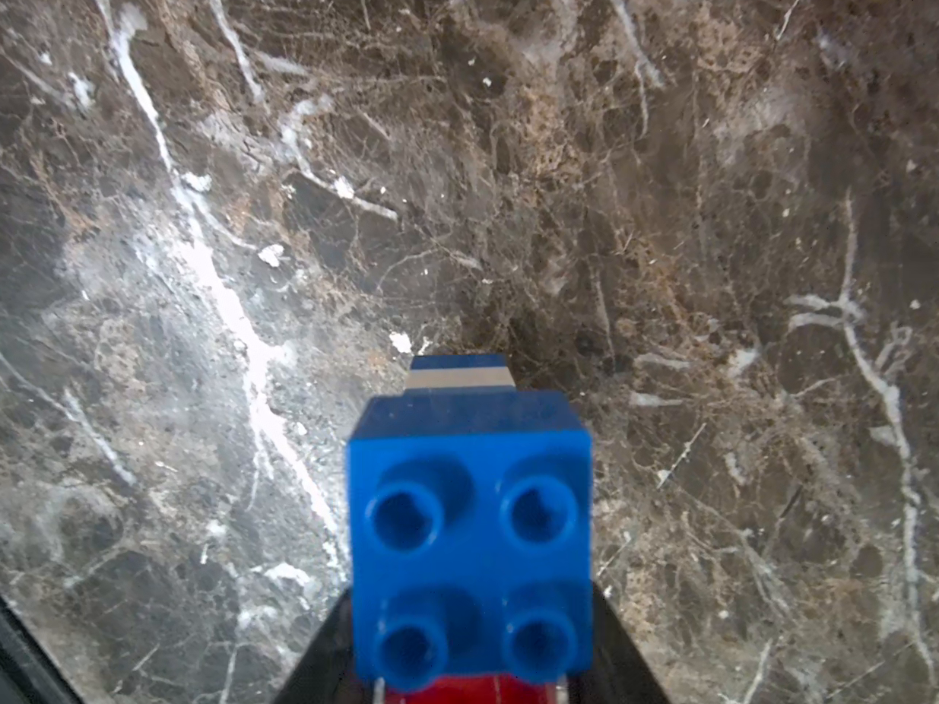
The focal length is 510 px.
* **the blue block located at 468,546 in-plane TCP correction:** Left: 0 millimetres, up: 35 millimetres.
